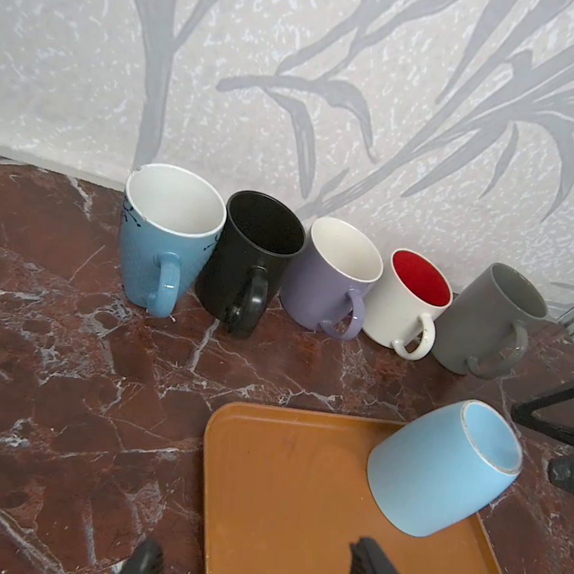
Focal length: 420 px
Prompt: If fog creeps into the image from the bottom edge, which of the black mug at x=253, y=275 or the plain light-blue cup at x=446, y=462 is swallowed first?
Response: The plain light-blue cup

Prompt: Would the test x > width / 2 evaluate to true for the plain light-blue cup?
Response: Yes

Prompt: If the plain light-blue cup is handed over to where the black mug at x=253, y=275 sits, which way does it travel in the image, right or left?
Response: Left

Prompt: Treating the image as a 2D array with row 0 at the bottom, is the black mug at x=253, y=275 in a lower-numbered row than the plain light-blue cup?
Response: No

